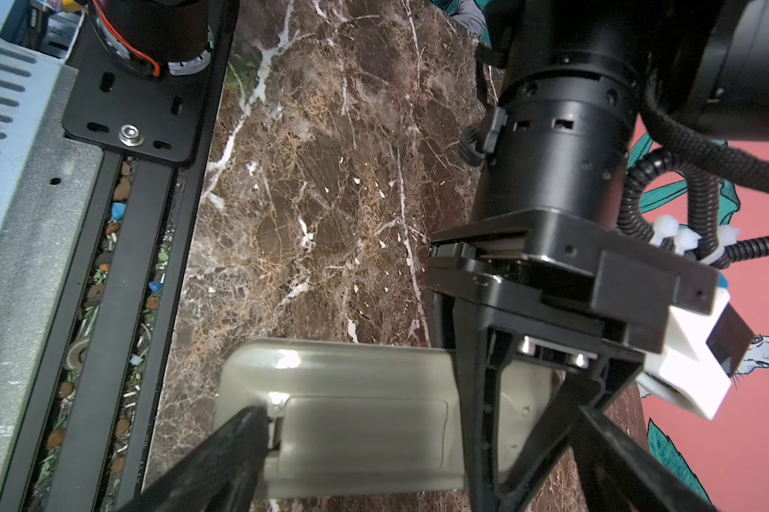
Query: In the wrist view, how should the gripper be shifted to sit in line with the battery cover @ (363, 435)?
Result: 1.7 centimetres to the left, then 1.1 centimetres down
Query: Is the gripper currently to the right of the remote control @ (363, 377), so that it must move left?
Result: yes
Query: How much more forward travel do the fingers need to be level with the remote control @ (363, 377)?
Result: 1.4 centimetres
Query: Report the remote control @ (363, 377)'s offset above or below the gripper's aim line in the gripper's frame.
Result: 0.4 centimetres up
